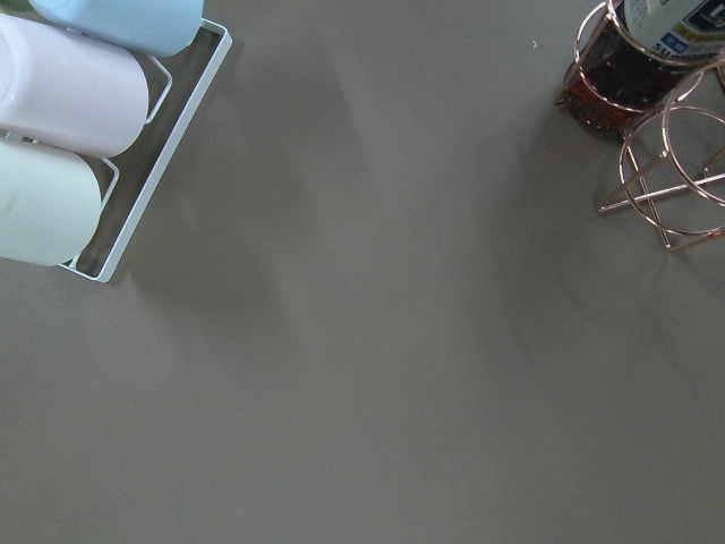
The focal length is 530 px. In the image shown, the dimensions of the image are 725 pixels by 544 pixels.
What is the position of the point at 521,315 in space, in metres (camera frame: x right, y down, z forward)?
(0.116, 0.030, 0.387)

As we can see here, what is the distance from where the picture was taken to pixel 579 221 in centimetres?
39.6

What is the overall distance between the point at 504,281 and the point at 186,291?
9.58 inches

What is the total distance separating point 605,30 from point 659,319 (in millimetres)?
202

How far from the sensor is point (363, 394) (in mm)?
386

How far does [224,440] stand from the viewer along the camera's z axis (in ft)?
1.275

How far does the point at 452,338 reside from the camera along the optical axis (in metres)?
0.388

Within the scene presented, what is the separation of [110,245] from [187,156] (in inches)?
3.68

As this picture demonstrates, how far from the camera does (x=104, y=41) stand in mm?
329

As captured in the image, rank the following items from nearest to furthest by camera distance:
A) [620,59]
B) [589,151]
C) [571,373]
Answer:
[620,59] < [571,373] < [589,151]

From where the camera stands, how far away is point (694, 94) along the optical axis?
0.406 metres

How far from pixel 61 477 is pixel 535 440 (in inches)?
13.77

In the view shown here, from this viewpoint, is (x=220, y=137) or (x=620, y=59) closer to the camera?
(x=620, y=59)

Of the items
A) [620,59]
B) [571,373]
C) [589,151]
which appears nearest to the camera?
[620,59]

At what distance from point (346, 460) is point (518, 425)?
0.412 ft

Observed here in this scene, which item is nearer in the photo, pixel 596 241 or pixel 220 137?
pixel 596 241

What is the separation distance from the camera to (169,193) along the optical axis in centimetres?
42.4

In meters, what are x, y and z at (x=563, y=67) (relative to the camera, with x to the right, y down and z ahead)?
(0.158, -0.164, 0.416)

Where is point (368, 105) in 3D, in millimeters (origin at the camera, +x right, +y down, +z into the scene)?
(4, -136, 423)

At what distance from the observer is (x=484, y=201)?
1.322ft

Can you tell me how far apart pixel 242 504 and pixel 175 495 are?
0.051m

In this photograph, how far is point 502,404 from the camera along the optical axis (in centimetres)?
37.8

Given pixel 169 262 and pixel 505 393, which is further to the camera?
pixel 169 262
